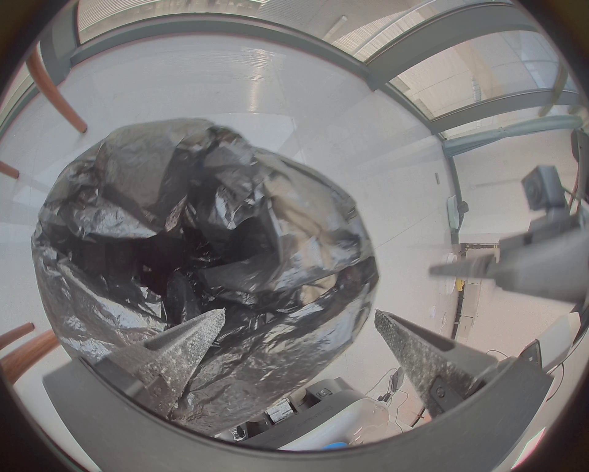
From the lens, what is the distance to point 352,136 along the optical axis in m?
0.518

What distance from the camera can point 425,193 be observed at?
0.907 m

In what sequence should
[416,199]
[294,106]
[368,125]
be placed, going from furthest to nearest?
[416,199] > [368,125] > [294,106]

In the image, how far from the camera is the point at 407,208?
0.721 meters

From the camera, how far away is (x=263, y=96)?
0.353 meters

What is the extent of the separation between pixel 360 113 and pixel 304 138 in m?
0.392

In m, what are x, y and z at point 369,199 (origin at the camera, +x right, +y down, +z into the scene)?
(0.283, -0.136, 0.552)

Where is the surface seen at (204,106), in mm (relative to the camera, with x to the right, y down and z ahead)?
(-212, -310, 283)

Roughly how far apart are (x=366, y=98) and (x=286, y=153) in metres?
0.646

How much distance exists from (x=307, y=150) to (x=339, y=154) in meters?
0.128

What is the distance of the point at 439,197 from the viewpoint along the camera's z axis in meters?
1.123

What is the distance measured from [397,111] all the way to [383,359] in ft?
5.064

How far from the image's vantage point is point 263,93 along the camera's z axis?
1.157ft

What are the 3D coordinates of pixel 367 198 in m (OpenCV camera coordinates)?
(0.273, -0.139, 0.547)

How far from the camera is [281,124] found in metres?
0.380

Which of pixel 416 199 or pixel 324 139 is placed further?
pixel 416 199

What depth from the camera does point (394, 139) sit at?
0.700 metres

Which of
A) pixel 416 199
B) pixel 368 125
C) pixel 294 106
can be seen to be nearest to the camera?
pixel 294 106

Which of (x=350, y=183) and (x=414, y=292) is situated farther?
(x=414, y=292)

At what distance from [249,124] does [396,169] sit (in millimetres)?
709

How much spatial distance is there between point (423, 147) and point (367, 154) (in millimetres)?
1018

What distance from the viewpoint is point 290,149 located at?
0.393 m

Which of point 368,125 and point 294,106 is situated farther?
point 368,125
